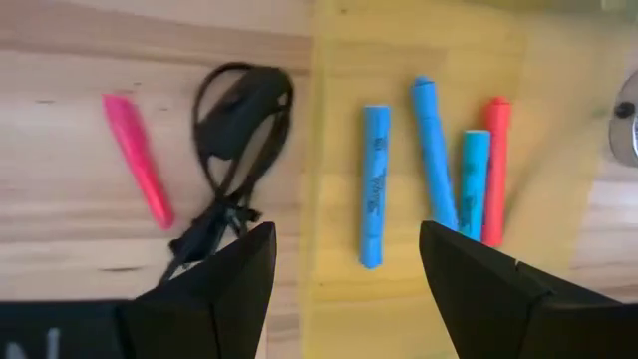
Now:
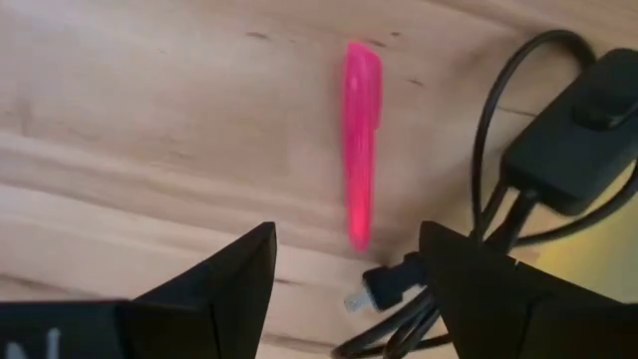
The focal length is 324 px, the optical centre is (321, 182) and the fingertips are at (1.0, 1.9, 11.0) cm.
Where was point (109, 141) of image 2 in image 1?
out of view
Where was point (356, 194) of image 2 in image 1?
[147, 189]
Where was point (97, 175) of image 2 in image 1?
out of view
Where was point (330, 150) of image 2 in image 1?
[121, 164]
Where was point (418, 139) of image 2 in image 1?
[179, 143]
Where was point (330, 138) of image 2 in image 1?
[118, 157]
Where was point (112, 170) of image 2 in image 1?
out of view
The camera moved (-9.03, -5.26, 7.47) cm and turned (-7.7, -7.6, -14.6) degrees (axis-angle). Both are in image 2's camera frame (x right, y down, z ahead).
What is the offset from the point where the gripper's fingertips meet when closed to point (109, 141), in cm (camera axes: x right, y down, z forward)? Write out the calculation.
In image 1: out of view, so can't triangulate
Depth: about 12.6 cm
Right of the camera: about -8.4 cm
Down from the camera: about -1.6 cm
From the fingertips = (right, down, depth) - fingertips = (-8.4, -1.6, 12.6) - (1.0, 1.9, 11.0) = (-9.4, -3.5, 1.6) cm
Between the fingers? no
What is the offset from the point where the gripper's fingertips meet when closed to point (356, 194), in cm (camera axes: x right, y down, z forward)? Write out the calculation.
In image 1: (147, 189)
Lens distortion: small
With the camera's turn undone = (147, 189) rotated by (7.7, 7.6, 14.6) degrees = (206, 110)
Disparity in x = 206 - 356 = -150 px
Pixels from centre = 206 - 321 = -115 px
Depth = (focal length * move right - pixels from centre * move ahead) / disparity = (324 * (-9.03) - (-115) * 7.47) / (-150) = (-2925.72 - (-859.05)) / (-150) = -2066.67 / (-150) = 13.8 cm
Right of the camera = (x - centre x) * depth / focal length = (356 - 321) * 13.8 / 324 = 1.5 cm
Down from the camera = (y - centre y) * depth / focal length = (194 - 182) * 13.8 / 324 = 0.5 cm
From the fingertips = (right, down, depth) - fingertips = (1.5, 0.5, 13.8) - (1.0, 1.9, 11.0) = (0.5, -1.4, 2.8) cm
Between the fingers? no
